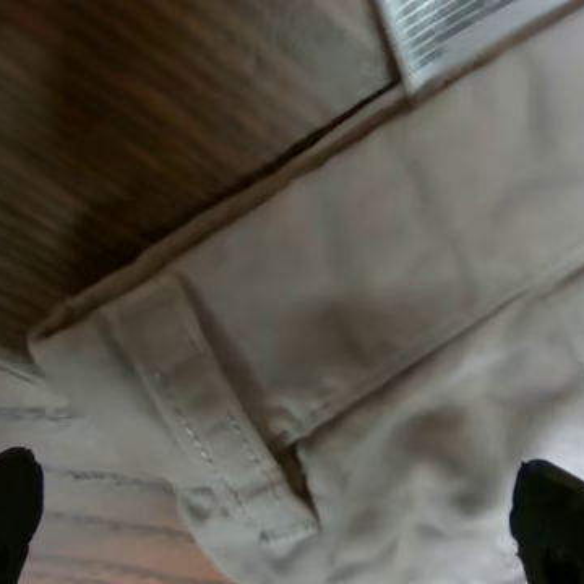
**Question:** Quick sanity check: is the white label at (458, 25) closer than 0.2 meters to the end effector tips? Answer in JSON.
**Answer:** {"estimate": true}

